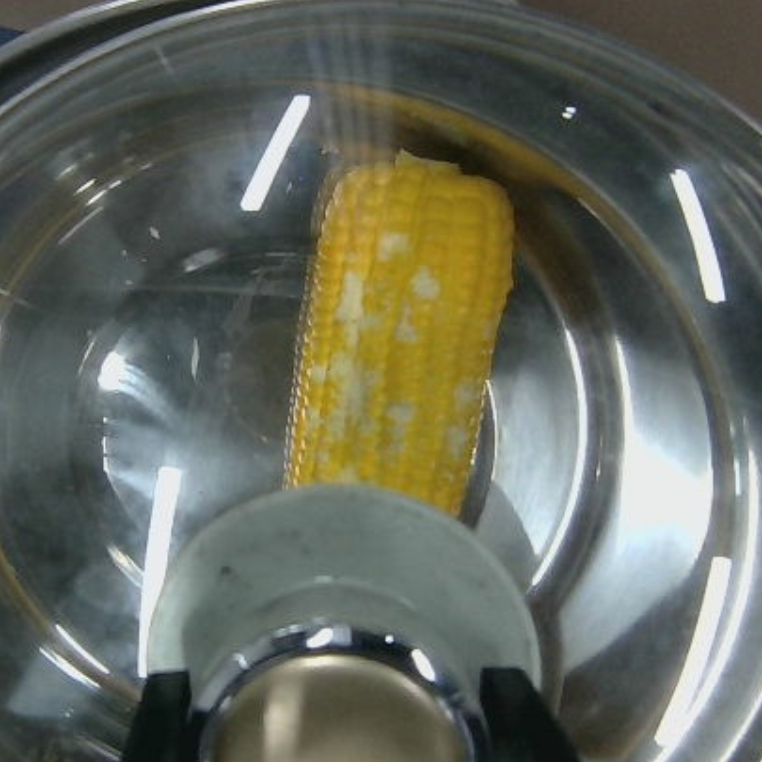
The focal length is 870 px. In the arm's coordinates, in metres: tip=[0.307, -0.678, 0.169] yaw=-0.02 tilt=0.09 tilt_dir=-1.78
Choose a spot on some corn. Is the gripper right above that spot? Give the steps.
Corn: at (409, 286)
Where the gripper would land: (339, 722)
Offset right in the picture ≈ 0.020 m
Offset up in the picture ≈ 0.075 m
Picture right, in the arm's axes = (cos(yaw), sin(yaw)) = (cos(-0.02), sin(-0.02)) = (1.000, -0.020)
Picture up, in the arm's axes = (-sin(yaw), cos(yaw)) = (0.020, 1.000)
Move = offset right × picture right + offset up × picture up = 0.020 × (1.000, -0.020) + 0.075 × (0.020, 1.000) = (0.022, 0.075) m
New position = tip + move = (0.307, -0.678) + (0.022, 0.075) = (0.329, -0.603) m
Distance to move = √(0.022² + 0.075²) = 0.078 m
Lined up (within 0.02 m)? 0.078 ≥ 0.02, so no
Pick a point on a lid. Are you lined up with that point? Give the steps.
Lid: at (29, 349)
Where the gripper would land: (339, 722)
Offset right in the picture ≈ -0.087 m
Offset up in the picture ≈ 0.056 m
Picture right, in the arm's axes = (cos(yaw), sin(yaw)) = (cos(-0.02), sin(-0.02)) = (1.000, -0.020)
Picture up, in the arm's axes = (-sin(yaw), cos(yaw)) = (0.020, 1.000)
Move = offset right × picture right + offset up × picture up = -0.087 × (1.000, -0.020) + 0.056 × (0.020, 1.000) = (-0.086, 0.058) m
New position = tip + move = (0.307, -0.678) + (-0.086, 0.058) = (0.221, -0.620) m
Distance to move = √((-0.086)² + 0.058²) = 0.104 m
Lined up (within 0.02 m)? 0.104 ≥ 0.02, so no
